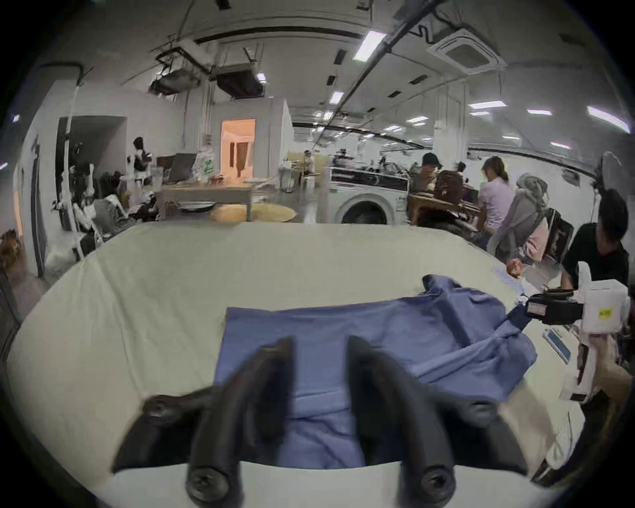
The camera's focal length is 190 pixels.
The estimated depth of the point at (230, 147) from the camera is 4894 mm.
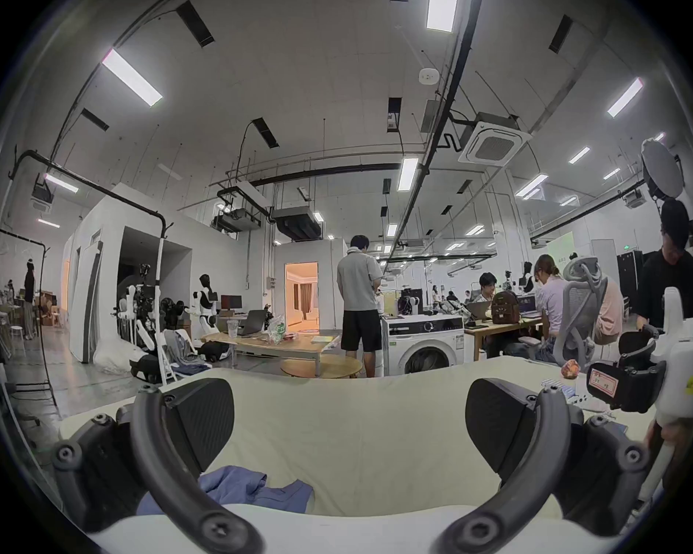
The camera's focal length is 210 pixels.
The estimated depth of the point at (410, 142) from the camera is 4873 mm.
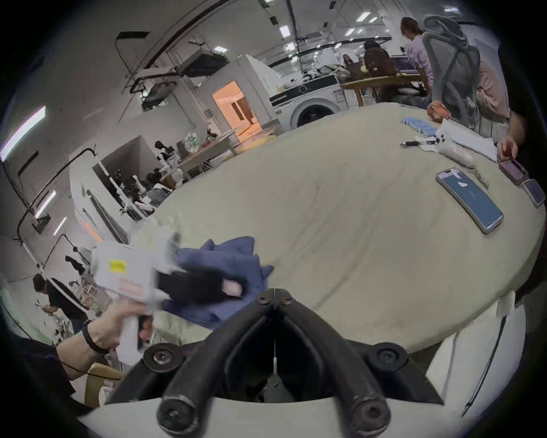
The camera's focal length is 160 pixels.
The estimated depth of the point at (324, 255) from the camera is 219 mm.
